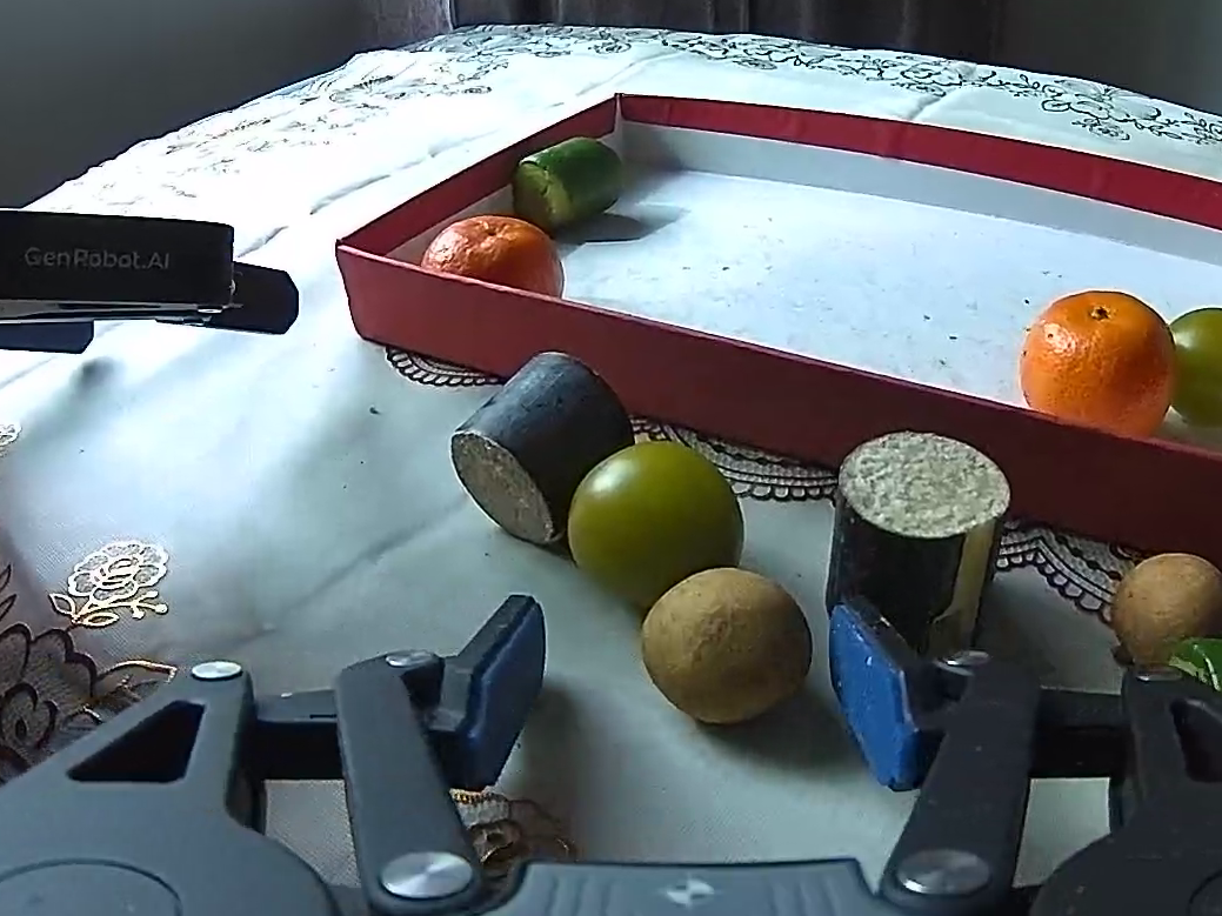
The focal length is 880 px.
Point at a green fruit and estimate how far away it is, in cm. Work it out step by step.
Position in the image: (652, 516)
Endpoints: (573, 560), (727, 482)
Apparent size = √((727 − 573)² + (560 − 482)²) = 173 px
Real size ≈ 3.5 cm
Distance = focal length × real size ÷ apparent size = 880 × 3.5 ÷ 173 = 17.8 cm
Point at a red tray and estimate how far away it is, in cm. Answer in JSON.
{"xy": [815, 229], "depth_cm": 33.6}
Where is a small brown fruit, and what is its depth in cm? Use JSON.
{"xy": [1175, 596], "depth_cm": 14.9}
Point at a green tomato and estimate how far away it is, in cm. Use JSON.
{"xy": [1221, 347], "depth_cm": 21.1}
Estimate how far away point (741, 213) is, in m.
0.350
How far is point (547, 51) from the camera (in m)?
0.630
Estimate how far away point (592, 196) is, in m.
0.336
